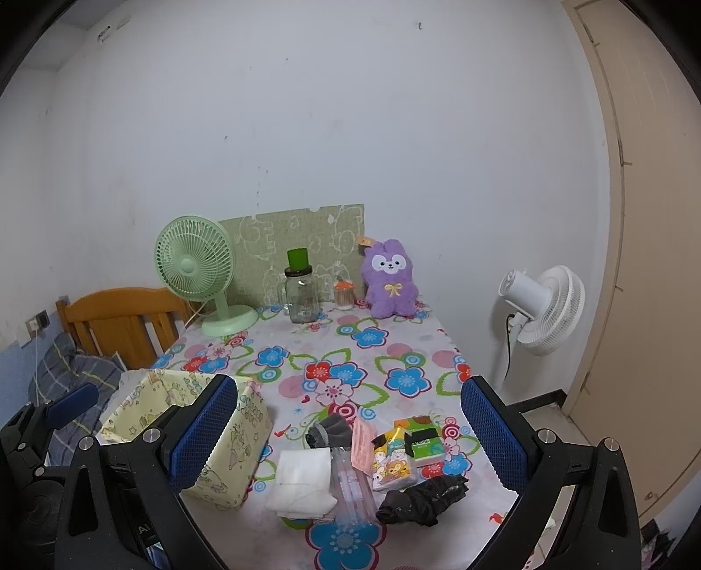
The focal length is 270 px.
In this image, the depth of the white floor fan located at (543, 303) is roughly 63.2 cm.
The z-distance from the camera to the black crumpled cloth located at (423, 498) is 21.8 cm.
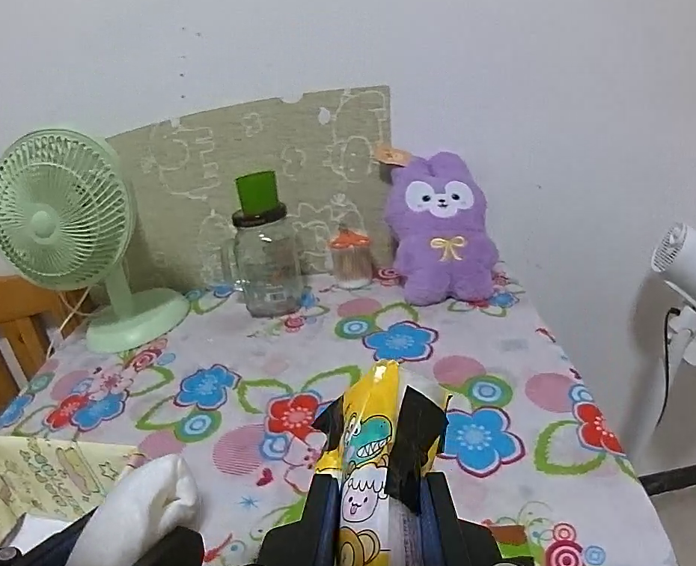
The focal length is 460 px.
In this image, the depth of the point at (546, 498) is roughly 28.6 cm.
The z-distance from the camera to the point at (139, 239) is 72.1 cm.
